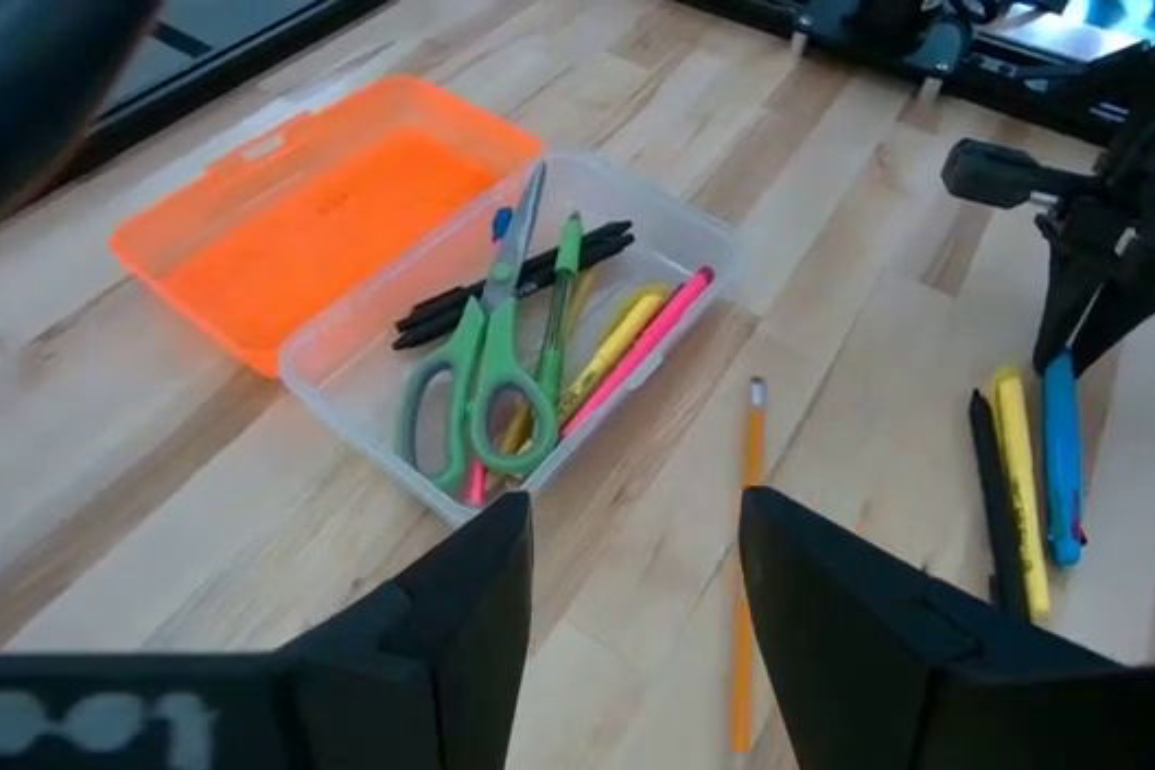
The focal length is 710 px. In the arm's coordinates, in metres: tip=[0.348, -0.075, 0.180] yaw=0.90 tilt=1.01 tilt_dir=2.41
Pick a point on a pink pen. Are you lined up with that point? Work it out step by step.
Pink pen: at (639, 346)
Where the gripper would land, going straight down: (559, 767)
Error right in the image: about 0.034 m
Error up in the image: about 0.184 m
Image right, in the arm's axes = (cos(yaw), sin(yaw)) = (cos(0.90), sin(0.90)) = (0.622, 0.783)
Image up, in the arm's axes = (-sin(yaw), cos(yaw)) = (-0.783, 0.622)
Move = error right * image right + error up * image up = 0.034 * (0.622, 0.783) + 0.184 * (-0.783, 0.622) = (-0.123, 0.141) m
Target = tip + move = (0.348, -0.075) + (-0.123, 0.141) = (0.225, 0.066) m
Distance to move = sqrt((-0.123)^2 + 0.141^2) = 0.187 m
Lined up (within 0.02 m)? 0.187 >= 0.02, so no
